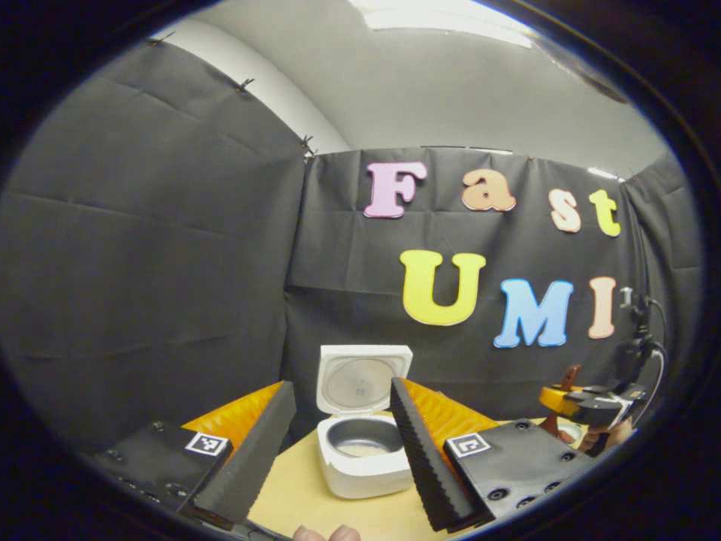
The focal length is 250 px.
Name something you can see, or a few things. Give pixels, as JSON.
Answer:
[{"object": "white rice cooker", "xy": [363, 469]}, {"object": "wooden table", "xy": [306, 504]}]

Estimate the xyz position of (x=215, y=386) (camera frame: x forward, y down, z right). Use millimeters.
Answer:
(672, 490, -528)

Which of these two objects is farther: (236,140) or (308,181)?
(308,181)

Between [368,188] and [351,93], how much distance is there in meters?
1.929

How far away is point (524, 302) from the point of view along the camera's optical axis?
33.20 inches

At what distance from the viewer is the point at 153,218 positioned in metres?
0.477

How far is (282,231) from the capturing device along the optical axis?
3.624 feet

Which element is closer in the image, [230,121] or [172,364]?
[172,364]

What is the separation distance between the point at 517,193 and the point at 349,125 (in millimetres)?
2539

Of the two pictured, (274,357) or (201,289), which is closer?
(201,289)

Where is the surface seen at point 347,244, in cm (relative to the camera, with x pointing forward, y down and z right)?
(111.9, -13.8, -6.1)

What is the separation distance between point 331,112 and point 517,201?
2.552 metres

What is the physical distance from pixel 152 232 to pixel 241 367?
0.676 meters

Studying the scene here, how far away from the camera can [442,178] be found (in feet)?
3.472

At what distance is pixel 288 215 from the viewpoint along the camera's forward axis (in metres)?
1.142

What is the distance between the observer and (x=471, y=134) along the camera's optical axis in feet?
7.491

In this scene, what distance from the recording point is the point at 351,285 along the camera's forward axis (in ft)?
3.503

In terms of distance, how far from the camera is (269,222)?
100.7 cm
